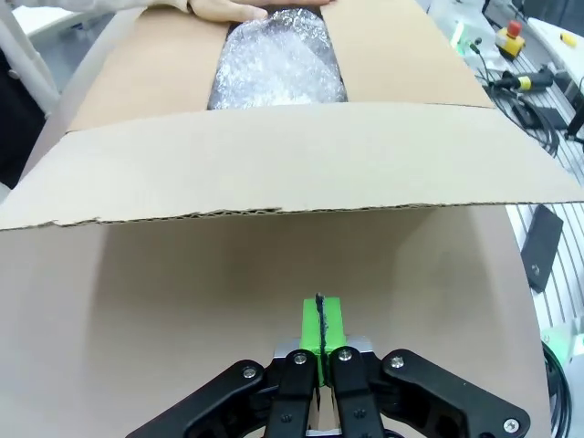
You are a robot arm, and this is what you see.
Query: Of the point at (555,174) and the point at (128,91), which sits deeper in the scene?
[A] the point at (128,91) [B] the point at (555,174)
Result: A
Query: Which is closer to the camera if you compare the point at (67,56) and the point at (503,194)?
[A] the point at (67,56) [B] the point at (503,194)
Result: B
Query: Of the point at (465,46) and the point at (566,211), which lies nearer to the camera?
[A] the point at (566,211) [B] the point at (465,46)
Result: A
